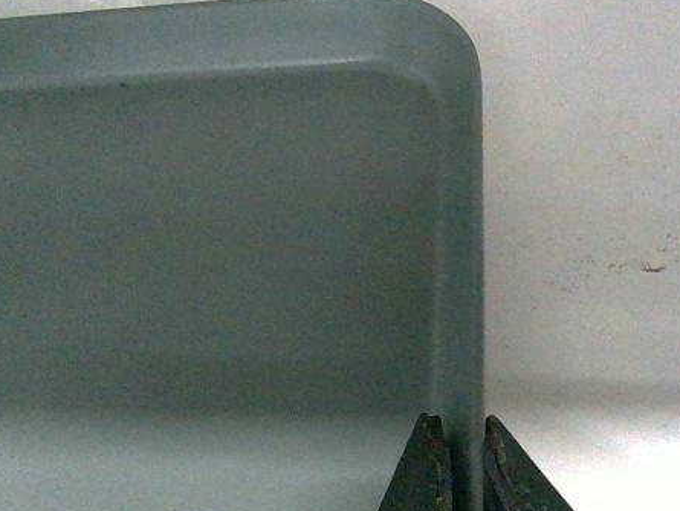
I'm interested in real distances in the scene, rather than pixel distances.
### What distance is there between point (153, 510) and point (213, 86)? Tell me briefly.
About 110mm apart.

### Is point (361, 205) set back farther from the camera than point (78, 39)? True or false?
False.

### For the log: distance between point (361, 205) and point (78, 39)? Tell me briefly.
Around 98mm.

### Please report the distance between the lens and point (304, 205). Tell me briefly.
Close to 139mm.

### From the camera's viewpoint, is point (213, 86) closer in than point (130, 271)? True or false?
False.

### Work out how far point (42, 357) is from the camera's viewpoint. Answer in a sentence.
It's 128mm away.

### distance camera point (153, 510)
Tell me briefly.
104mm, roughly.

